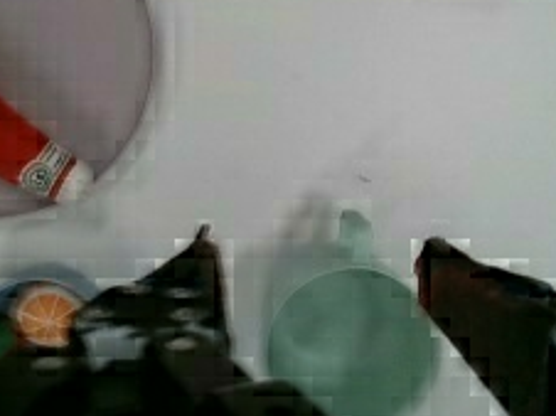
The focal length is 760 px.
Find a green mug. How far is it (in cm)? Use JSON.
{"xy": [362, 368], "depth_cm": 56.8}
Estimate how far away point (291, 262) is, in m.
0.57
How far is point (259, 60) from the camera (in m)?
0.57
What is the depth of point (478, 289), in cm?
14.6
